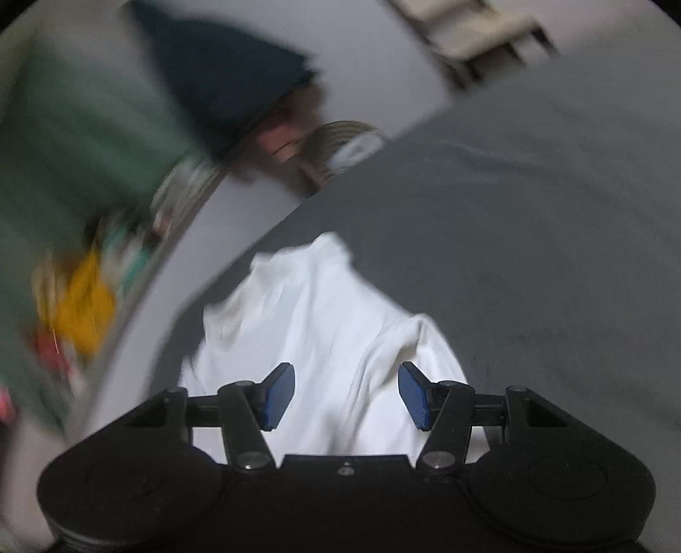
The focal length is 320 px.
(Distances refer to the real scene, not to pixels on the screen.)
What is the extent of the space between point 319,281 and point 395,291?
9.7cm

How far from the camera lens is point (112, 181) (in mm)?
1133

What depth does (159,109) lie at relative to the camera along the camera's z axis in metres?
0.969

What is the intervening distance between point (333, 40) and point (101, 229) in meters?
1.358

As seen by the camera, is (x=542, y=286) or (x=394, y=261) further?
(x=394, y=261)

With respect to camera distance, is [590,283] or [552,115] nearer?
[590,283]

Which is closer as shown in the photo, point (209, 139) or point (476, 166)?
point (476, 166)

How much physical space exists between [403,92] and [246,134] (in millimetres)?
770

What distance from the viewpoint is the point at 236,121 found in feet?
3.447

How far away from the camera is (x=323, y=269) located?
33.5 cm

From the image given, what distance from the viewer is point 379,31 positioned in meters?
1.060

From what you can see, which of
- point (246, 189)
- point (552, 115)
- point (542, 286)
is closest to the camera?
point (542, 286)

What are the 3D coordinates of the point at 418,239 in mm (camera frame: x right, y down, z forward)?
(68, -52, 284)

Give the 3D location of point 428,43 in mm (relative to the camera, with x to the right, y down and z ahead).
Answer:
(388, -1163, 1080)

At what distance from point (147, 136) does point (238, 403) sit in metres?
1.363

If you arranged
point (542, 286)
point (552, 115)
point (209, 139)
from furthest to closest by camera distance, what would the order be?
1. point (209, 139)
2. point (552, 115)
3. point (542, 286)

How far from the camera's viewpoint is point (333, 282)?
12.32 inches

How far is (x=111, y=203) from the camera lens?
3.978 ft

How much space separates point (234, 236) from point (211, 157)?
367mm

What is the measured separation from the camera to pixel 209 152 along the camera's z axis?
1123mm

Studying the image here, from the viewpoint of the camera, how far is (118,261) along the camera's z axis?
937mm

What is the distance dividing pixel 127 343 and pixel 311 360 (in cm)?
66.0

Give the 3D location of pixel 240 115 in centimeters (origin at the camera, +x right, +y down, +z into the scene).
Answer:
(-40.1, -69.7, 103.8)
